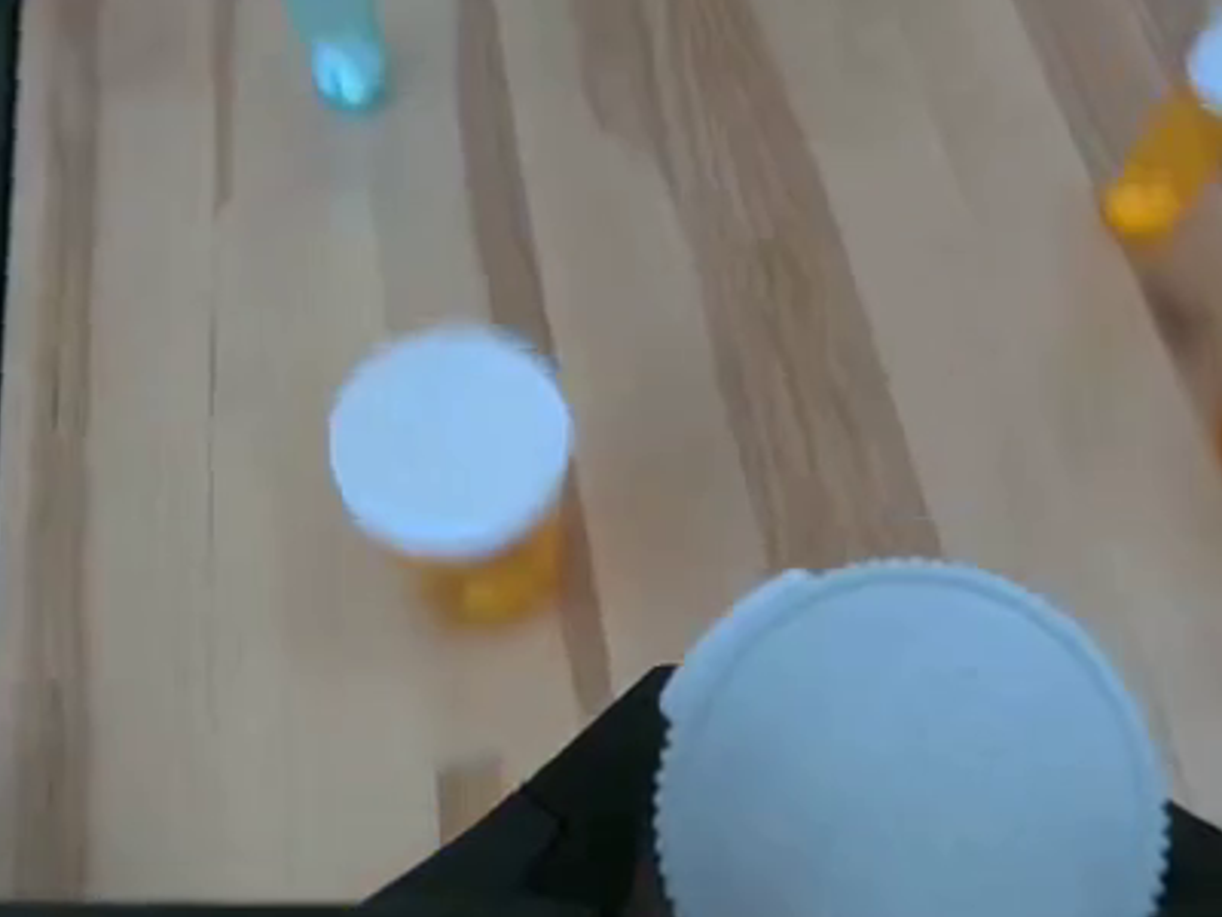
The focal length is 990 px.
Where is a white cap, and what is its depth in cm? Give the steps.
Location: (911, 793)
Opposite edges: (658, 819), (1162, 819)
Apparent size = 1162 - 658 = 504 px
Actual size ~ 2.8 cm
Depth = focal length * actual size / apparent size = 990 * 2.8 / 504 = 5.5 cm
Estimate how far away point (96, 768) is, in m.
0.220
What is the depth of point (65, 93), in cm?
29.0
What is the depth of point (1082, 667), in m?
0.057
